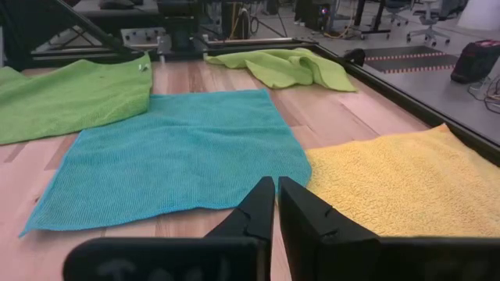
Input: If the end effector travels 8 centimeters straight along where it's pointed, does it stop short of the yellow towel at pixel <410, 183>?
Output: yes
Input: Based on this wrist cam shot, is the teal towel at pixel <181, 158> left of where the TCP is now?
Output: yes
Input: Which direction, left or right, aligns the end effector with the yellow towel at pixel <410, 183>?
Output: right
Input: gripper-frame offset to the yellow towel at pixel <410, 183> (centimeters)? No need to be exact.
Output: right by 17 centimeters; down by 9 centimeters; forward by 16 centimeters
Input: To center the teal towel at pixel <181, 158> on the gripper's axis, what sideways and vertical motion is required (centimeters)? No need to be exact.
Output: left by 10 centimeters; down by 8 centimeters
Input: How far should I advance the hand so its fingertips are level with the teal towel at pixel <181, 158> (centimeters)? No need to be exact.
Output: 19 centimeters
